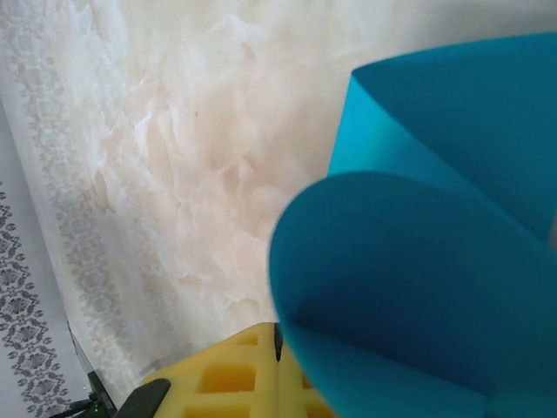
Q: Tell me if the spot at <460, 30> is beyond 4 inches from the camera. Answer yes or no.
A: No.
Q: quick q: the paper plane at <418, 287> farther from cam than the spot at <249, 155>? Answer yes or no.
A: No.
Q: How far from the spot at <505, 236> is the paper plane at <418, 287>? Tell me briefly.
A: About 0.6 inches, straight-line.
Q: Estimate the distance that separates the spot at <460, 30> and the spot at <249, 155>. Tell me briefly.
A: It comes to 2.1 inches.
